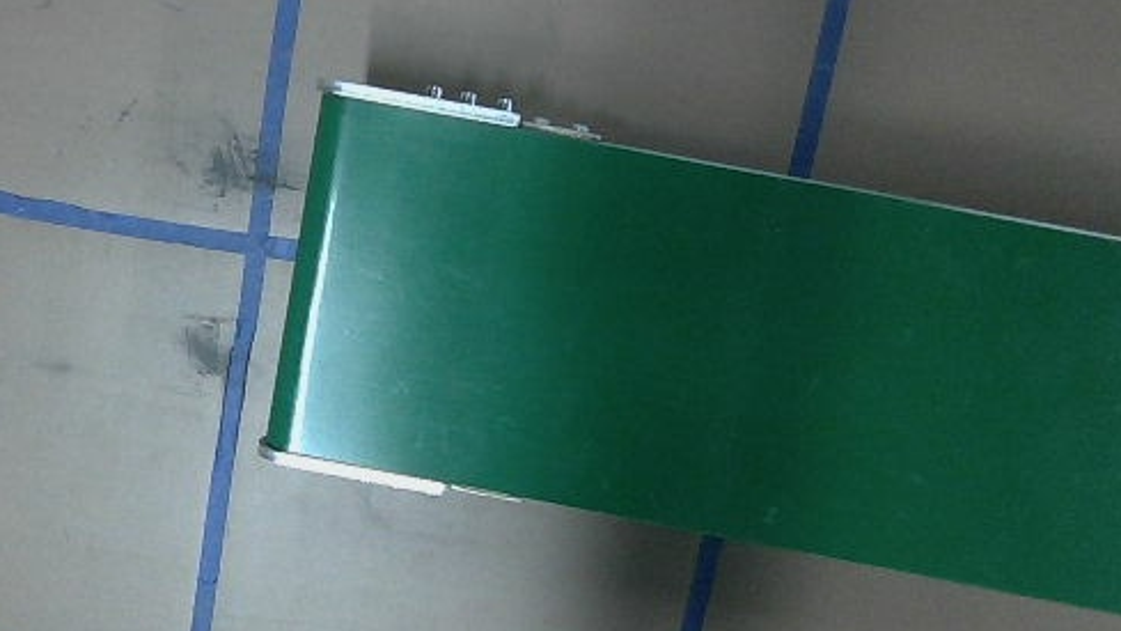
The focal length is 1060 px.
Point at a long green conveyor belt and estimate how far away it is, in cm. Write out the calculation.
Location: (698, 359)
Endpoints: (693, 531), (759, 174)
Apparent size = √((759 - 693)² + (531 - 174)²) = 363 px
Real size ≈ 14.6 cm
Distance from the camera = focal length · real size / apparent size = 1060 · 14.6 / 363 = 42.6 cm
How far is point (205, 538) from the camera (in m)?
0.53
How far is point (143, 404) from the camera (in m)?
0.52
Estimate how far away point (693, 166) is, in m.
0.41
